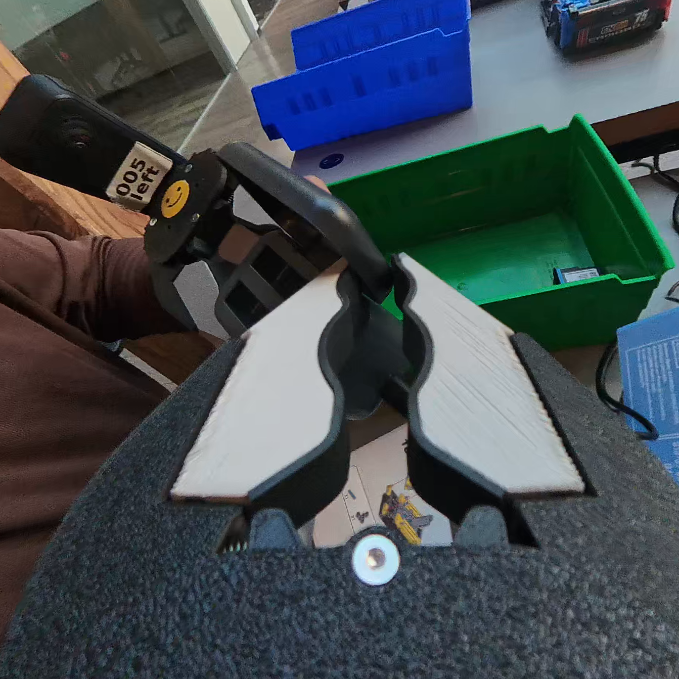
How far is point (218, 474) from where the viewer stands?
0.232ft

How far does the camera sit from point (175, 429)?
0.258 feet

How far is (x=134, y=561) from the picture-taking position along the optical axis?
0.202ft

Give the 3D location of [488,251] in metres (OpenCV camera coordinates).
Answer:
(0.171, -0.101, 0.435)

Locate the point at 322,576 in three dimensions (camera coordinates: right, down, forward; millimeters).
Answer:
(-1, 29, 54)

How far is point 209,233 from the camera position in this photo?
0.243 meters

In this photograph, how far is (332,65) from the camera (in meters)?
0.465

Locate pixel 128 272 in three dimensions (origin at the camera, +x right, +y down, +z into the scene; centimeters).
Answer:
(-20.4, -7.0, 42.3)

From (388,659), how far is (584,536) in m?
0.032

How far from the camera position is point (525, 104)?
44.6 cm

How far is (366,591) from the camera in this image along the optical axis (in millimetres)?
53

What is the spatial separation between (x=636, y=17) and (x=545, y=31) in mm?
146

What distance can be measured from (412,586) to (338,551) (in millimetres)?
10

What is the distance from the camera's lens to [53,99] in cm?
18.8

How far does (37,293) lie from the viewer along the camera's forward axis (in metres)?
0.395

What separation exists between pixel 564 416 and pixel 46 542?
0.342 m
